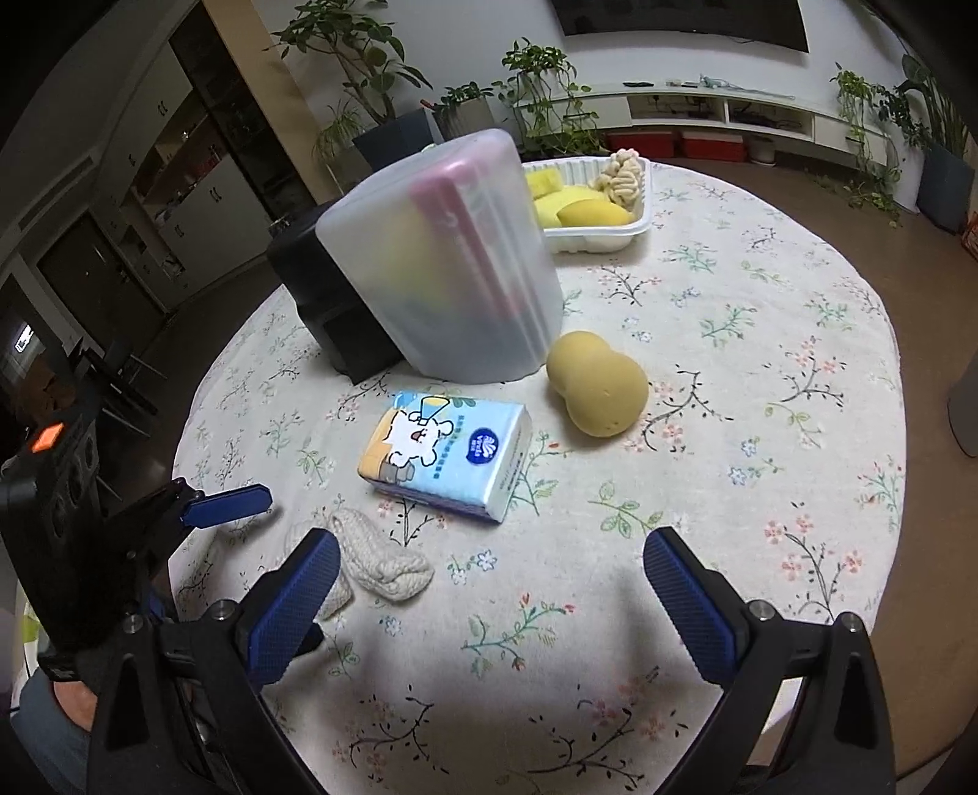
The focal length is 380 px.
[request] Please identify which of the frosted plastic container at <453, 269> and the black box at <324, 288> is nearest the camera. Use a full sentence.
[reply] Of the frosted plastic container at <453, 269> and the black box at <324, 288>, the lower depth value goes to the frosted plastic container.
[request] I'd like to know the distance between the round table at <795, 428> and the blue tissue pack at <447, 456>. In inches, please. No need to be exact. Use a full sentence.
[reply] A straight line from the round table at <795, 428> to the blue tissue pack at <447, 456> would be 7in long.
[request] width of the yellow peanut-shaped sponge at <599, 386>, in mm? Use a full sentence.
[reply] The physical width of the yellow peanut-shaped sponge at <599, 386> comes out to 37mm.
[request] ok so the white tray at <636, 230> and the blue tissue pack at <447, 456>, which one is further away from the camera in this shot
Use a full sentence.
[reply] Comparing how far the white tray at <636, 230> and the blue tissue pack at <447, 456> are from the camera, the farther is the white tray.
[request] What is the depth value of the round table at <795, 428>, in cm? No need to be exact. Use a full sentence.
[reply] Looking through the camera, the round table at <795, 428> is about 14cm away.
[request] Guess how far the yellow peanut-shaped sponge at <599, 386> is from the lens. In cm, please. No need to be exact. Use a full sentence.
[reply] The distance from the camera to the yellow peanut-shaped sponge at <599, 386> is 15cm.
